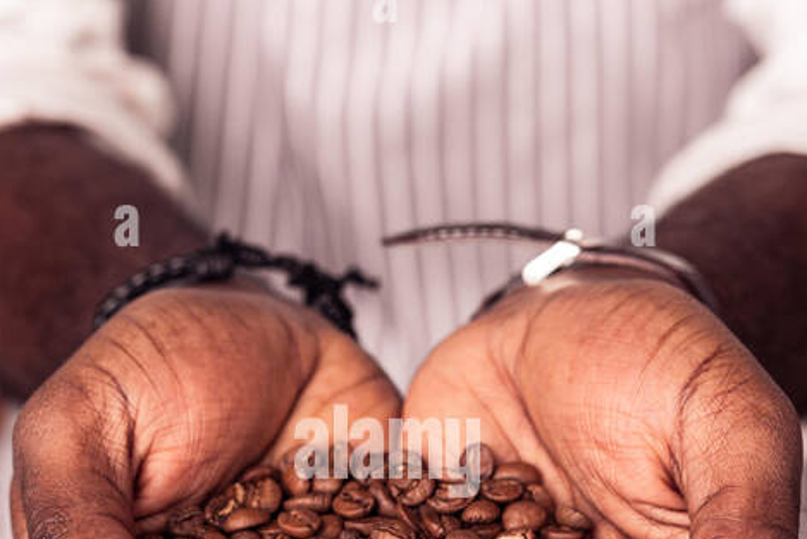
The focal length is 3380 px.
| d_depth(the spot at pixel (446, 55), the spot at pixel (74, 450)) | 174 mm |
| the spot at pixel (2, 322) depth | 816 mm |
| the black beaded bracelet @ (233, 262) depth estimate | 796 mm |
